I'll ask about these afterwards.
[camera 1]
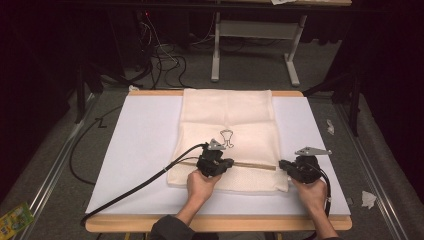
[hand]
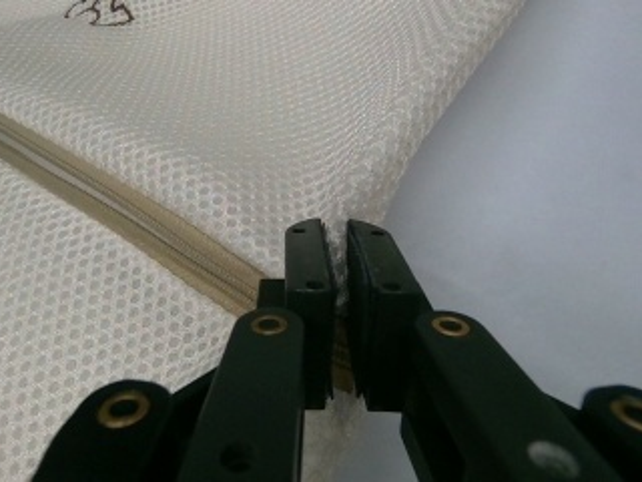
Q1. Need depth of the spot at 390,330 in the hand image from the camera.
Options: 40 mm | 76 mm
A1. 76 mm

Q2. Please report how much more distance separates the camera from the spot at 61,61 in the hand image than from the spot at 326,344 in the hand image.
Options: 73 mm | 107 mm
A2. 107 mm

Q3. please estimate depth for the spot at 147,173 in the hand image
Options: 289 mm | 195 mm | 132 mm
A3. 132 mm

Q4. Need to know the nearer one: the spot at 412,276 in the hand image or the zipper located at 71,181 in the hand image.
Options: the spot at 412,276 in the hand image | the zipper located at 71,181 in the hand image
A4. the spot at 412,276 in the hand image

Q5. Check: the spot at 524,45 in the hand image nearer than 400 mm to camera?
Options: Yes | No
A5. Yes

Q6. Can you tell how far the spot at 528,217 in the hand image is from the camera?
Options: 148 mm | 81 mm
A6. 148 mm

